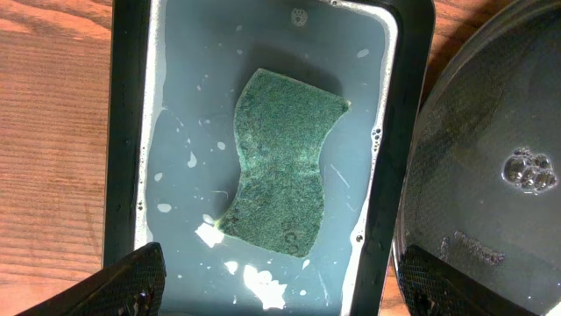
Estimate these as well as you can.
Query: Depth to the black tray near 410,26, please. [inches]
Result: 7.7 inches
Query: Quick one: the sponge near 280,167 or the faint raised stamp near 472,249, which is farther out from the camera?
Result: The faint raised stamp
Query: What's the as-the-crow-flies distance from the faint raised stamp near 472,249 to the sponge near 280,167? [inches]
Result: 7.4 inches
